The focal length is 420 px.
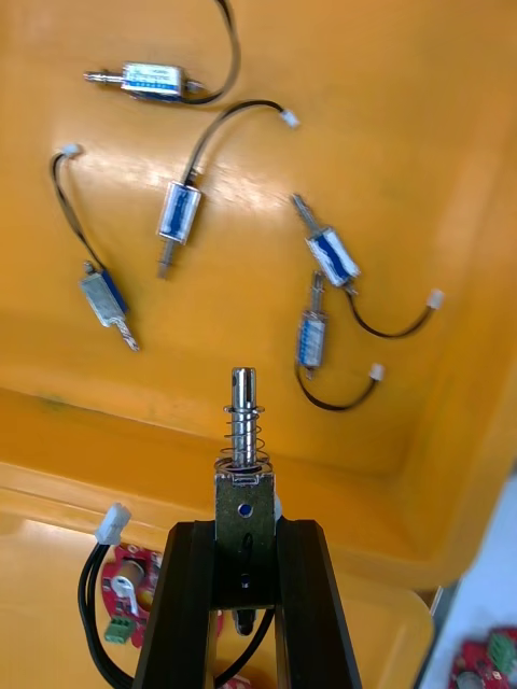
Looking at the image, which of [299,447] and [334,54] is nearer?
[334,54]

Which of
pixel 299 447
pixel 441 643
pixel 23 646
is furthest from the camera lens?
pixel 23 646

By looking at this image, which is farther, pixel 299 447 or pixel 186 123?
pixel 299 447

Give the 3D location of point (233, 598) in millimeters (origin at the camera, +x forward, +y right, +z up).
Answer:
(95, -3, -60)

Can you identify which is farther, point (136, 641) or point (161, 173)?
point (136, 641)

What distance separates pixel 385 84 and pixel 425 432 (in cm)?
19.1

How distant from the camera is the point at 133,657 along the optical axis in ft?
1.033

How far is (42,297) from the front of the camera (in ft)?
0.851

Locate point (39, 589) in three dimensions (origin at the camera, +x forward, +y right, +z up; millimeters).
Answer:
(309, -154, -189)

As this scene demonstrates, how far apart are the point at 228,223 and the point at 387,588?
0.679 ft

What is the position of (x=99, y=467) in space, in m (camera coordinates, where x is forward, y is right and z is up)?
(0.225, -0.079, -0.071)

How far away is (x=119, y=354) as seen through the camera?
0.264 m

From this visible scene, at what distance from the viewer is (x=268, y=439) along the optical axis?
267 mm

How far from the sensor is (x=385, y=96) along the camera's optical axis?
217 mm

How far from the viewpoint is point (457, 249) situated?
0.757ft

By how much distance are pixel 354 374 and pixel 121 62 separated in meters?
0.217

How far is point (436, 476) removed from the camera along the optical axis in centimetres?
22.1

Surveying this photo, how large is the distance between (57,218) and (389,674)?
1.018 ft

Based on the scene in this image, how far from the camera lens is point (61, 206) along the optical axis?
245 mm

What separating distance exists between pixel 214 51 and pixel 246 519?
22.8 centimetres

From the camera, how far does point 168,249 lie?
23.7cm

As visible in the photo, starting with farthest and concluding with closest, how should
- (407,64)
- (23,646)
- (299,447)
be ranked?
(23,646) → (299,447) → (407,64)

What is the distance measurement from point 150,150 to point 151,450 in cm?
17.2
